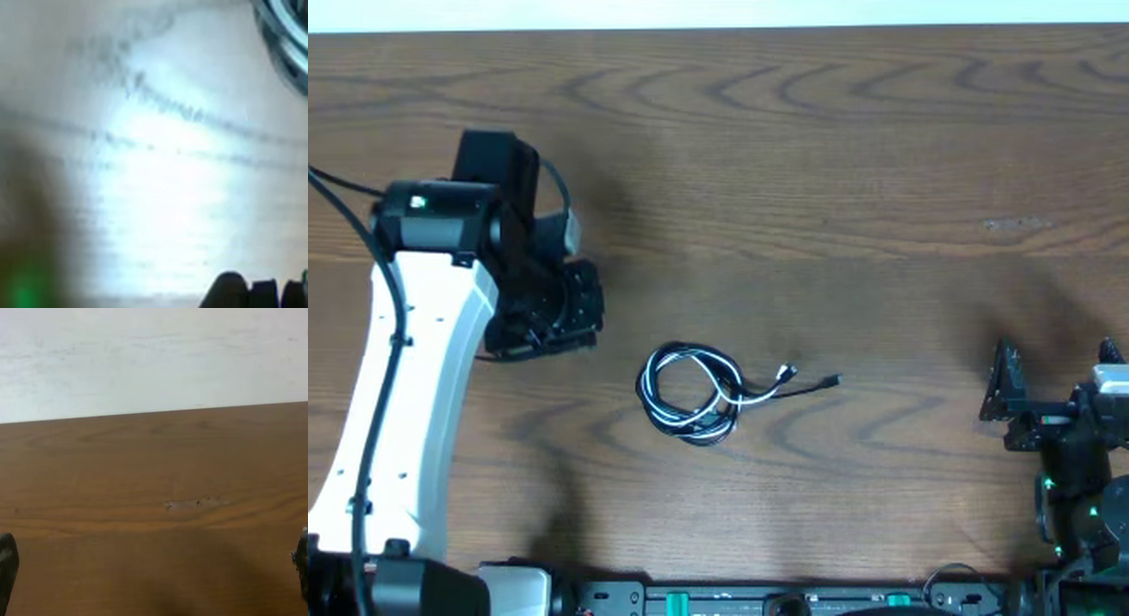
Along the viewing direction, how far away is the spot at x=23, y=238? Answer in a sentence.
Relative to the camera, the spot at x=23, y=238 sits at a depth of 0.318m.
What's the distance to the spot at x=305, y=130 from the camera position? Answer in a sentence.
The spot at x=305, y=130 sits 0.294m from the camera.
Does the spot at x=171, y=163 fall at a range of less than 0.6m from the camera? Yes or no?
Yes
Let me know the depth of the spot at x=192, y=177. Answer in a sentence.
The camera sees the spot at x=192, y=177 at a depth of 0.305m.
